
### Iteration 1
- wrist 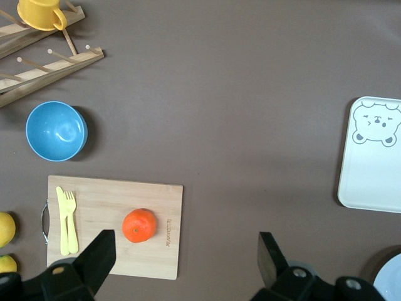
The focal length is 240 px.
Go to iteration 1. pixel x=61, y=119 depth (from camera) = 57.2 centimeters

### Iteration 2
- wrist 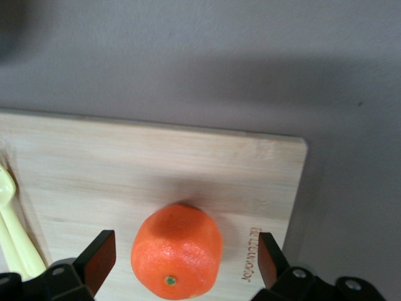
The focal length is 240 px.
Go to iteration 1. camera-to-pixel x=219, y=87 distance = 57.4 centimeters
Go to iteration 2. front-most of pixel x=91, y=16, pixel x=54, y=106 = Pixel x=91, y=16

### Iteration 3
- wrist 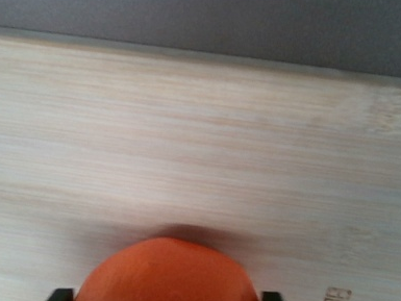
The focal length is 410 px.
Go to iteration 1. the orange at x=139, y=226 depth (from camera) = 53.5 centimeters
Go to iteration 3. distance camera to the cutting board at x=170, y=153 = 14.7 centimeters

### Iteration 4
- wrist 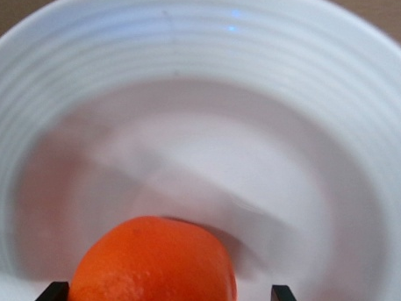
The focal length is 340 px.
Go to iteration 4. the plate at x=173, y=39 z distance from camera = 11.0 centimeters
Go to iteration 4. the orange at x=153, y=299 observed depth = 11.4 centimeters
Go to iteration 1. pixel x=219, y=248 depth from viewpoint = 60.6 centimeters
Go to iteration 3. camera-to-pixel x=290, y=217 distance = 15.3 centimeters
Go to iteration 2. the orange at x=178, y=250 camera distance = 17.3 centimeters
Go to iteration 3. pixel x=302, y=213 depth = 15.2 centimeters
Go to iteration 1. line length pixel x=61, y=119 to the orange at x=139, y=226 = 31.2 centimeters
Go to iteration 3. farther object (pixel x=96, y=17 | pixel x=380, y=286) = Pixel x=380, y=286
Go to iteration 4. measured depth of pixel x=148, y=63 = 11.7 centimeters
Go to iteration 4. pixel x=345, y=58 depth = 10.3 centimeters
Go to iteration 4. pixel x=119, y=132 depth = 13.6 centimeters
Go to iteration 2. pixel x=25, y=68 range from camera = 20.1 centimeters
